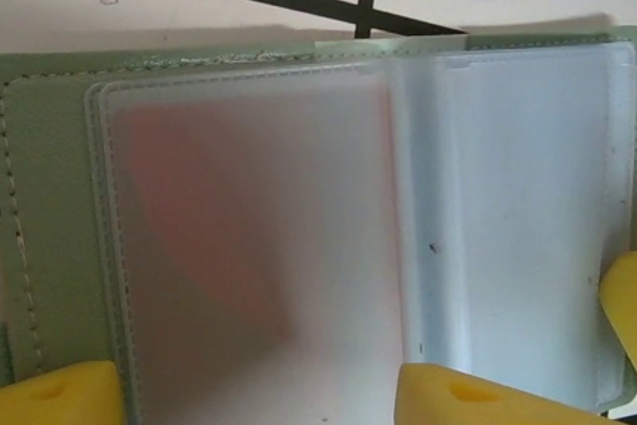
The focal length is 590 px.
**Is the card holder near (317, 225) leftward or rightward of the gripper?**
right

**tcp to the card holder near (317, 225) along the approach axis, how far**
about 0.02 m

